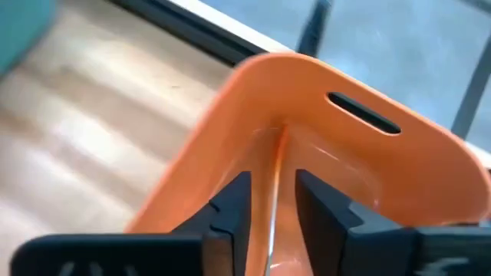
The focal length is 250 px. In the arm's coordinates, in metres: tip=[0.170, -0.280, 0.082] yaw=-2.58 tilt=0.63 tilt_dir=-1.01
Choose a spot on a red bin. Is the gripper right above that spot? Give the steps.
Red bin: at (361, 165)
Where the gripper would land: (263, 192)
Offset right in the image ≈ 0.078 m
Offset up in the image ≈ 0.021 m
Image right, in the arm's axes = (cos(yaw), sin(yaw)) = (cos(-2.58), sin(-2.58)) = (-0.846, -0.533)
Image up, in the arm's axes = (-sin(yaw), cos(yaw)) = (0.533, -0.846)
Move = offset right · image right + offset up · image up = 0.078 · (-0.846, -0.533) + 0.021 · (0.533, -0.846) = (-0.055, -0.059) m
Target = tip + move = (0.170, -0.280) + (-0.055, -0.059) = (0.115, -0.339) m
Distance to move = √((-0.055)² + (-0.059)²) = 0.081 m
Lined up (within 0.02 m)? 0.081 ≥ 0.02, so no
